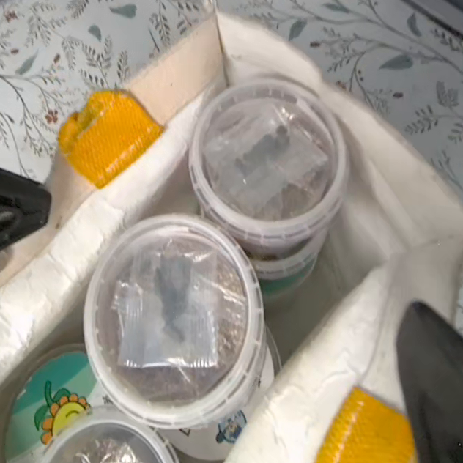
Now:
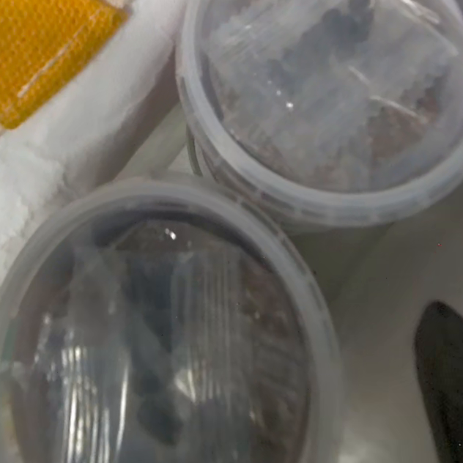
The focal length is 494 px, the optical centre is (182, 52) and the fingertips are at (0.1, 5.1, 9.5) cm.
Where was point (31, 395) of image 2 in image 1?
[110, 321]
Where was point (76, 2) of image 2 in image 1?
[142, 121]
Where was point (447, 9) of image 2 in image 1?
[326, 137]
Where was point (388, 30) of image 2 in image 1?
[296, 147]
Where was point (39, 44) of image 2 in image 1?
[121, 142]
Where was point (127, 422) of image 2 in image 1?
[158, 332]
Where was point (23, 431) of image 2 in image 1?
[105, 338]
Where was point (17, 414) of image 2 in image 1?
[103, 330]
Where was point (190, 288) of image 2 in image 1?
[191, 270]
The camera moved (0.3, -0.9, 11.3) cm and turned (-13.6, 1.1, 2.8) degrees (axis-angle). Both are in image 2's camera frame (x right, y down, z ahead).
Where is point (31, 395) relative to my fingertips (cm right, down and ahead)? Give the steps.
Same point in image 1: (110, 321)
Lens distortion: small
Corrected for the turn = (110, 321) rotated by (13.6, -1.1, -2.8) degrees = (117, 188)
Disparity in y = 188 - 395 = -207 px
Pixels from centre = 188 - 52 = 136 px
Depth = (focal length * move down - pixels from centre * move ahead) / disparity = (494 * (-0.9) - 136 * 11.3) / (-207) = (-444.6 - 1536.8) / (-207) = -1981.4 / (-207) = 9.6 cm
Right of the camera ~ -2.9 cm
Down from the camera ~ 6.2 cm
From the fingertips = (right, down, depth) - fingertips = (-2.9, 6.2, 9.6) - (0.1, 5.1, 9.5) = (-3.0, 1.1, 0.1) cm
Would closing now pinch that exact spot? maybe
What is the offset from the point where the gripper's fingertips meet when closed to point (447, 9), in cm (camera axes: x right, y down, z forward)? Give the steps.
Same point in image 1: (326, 137)
Lens distortion: small
Corrected for the turn = (326, 137) rotated by (13.6, -1.1, -2.8) degrees = (315, 12)
Disparity in x = 315 - 447 = -132 px
Pixels from centre = 315 - 182 = 133 px
Depth = (focal length * move right - pixels from centre * move ahead) / disparity = (494 * 0.3 - 133 * 11.3) / (-132) = (148.2 - 1502.9) / (-132) = -1354.7 / (-132) = 10.3 cm
Right of the camera = (x - centre x) * depth / focal length = (447 - 182) * 10.3 / 494 = 5.5 cm
Down from the camera = (y - centre y) * depth / focal length = (9 - 52) * 10.3 / 494 = -0.9 cm
From the fingertips = (right, down, depth) - fingertips = (5.5, -0.9, 10.3) - (0.1, 5.1, 9.5) = (5.4, -6.0, 0.8) cm
Would closing now pinch that exact spot? no
